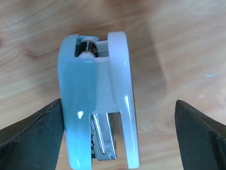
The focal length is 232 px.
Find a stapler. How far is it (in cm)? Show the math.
Location: (96, 96)
Opposite edges: (62, 105), (133, 98)
Size in pixels = √((133 - 62)² + (105 - 98)²) = 71 px
Physical size ≈ 3.9 cm
Distance from the camera = focal length · physical size / size in pixels = 232 · 3.9 / 71 = 12.7 cm
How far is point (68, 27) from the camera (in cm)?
13.2
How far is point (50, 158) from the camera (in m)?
0.117
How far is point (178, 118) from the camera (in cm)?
14.1
